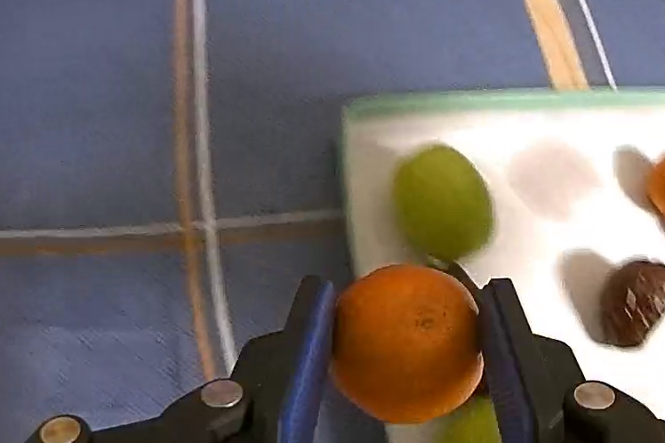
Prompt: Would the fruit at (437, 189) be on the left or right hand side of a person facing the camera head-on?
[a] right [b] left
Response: [b]

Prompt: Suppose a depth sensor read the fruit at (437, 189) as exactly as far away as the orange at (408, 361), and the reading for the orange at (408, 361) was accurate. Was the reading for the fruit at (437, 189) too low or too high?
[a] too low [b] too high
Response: [a]

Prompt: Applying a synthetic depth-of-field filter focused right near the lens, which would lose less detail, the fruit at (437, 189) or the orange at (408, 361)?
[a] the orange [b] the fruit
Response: [a]

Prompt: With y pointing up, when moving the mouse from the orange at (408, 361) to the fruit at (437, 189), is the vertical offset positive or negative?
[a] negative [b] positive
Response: [b]

